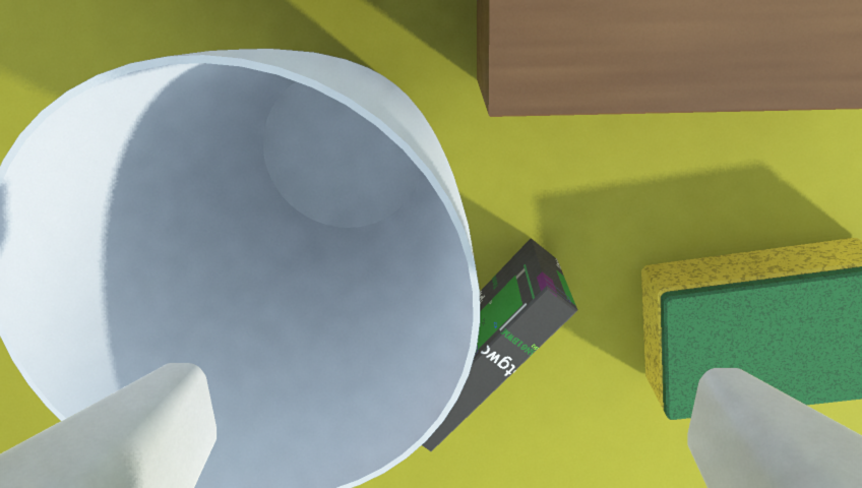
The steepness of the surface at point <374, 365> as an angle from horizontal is 85°.
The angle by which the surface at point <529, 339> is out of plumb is 90°.
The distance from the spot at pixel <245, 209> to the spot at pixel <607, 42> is 5.4 inches.
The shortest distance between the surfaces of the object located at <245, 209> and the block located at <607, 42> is 0.6 inches.
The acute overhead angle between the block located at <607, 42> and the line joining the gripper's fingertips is 1°.
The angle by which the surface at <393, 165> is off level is 0°.
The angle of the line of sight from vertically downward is 22°.
